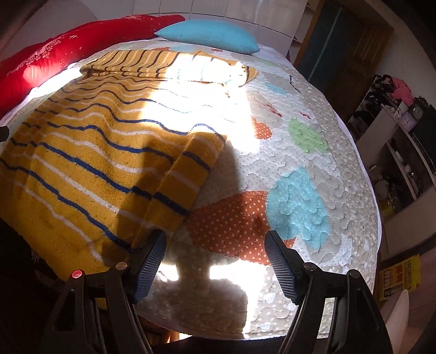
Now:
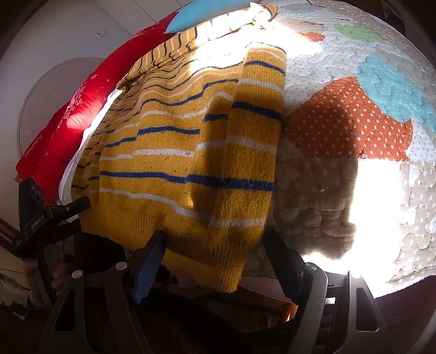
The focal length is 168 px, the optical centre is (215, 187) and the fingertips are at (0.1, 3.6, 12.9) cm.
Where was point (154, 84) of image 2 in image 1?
[107, 106]
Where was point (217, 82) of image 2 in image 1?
[155, 152]
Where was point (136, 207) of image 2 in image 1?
[55, 226]
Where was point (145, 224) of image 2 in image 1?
[60, 244]
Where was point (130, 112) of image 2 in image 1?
[75, 116]
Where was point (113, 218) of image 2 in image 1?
[32, 222]
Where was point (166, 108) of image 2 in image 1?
[105, 147]
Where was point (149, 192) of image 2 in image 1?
[70, 219]
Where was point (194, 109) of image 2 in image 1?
[126, 163]
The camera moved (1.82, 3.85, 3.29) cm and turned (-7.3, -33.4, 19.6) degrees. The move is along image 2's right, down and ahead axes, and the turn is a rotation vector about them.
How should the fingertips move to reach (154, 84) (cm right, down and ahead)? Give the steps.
Match in image 1: (107, 106)
Lens distortion: too large to triangulate
Depth by eye ≈ 17.4 cm
Right of the camera ≈ -7.7 cm
Down from the camera ≈ -13.1 cm
From the fingertips = (right, down, depth) - fingertips = (-7.7, -13.1, 17.4) - (0.1, 3.6, 12.9) = (-7.8, -16.7, 4.5) cm
Between the fingers? no
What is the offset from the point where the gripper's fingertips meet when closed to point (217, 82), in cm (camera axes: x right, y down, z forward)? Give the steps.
Match in image 1: (155, 152)
Lens distortion: too large to triangulate
Depth by eye ≈ 11.4 cm
Right of the camera ≈ 0.2 cm
Down from the camera ≈ -8.4 cm
From the fingertips = (right, down, depth) - fingertips = (0.2, -8.4, 11.4) - (0.1, 3.6, 12.9) = (0.1, -12.0, -1.5) cm
Between the fingers? no
